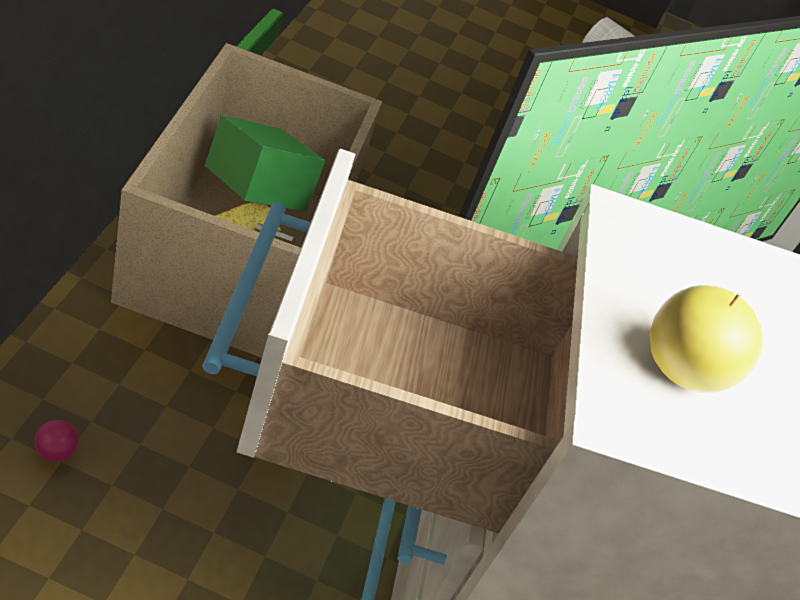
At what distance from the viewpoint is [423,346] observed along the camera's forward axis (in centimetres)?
78.0

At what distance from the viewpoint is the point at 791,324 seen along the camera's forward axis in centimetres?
68.8

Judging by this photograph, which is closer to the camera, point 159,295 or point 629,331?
point 629,331

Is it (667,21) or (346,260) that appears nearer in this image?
(346,260)

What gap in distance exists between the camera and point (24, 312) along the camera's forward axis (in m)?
2.09

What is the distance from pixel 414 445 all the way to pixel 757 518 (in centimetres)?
20.6

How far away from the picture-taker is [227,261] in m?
1.04

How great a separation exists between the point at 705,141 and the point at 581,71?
0.853ft

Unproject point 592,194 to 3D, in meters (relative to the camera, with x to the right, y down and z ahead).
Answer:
(0.138, -0.075, 0.725)

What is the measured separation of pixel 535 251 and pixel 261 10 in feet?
8.31

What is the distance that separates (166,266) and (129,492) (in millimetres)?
239

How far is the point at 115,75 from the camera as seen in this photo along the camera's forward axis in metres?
2.68

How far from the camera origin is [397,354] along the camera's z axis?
76.7 cm

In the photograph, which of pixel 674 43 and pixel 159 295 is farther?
pixel 159 295

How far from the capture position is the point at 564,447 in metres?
0.58

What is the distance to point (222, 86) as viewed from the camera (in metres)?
1.24

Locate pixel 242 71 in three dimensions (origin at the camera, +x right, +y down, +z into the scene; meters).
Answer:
(-0.191, -0.277, 1.231)
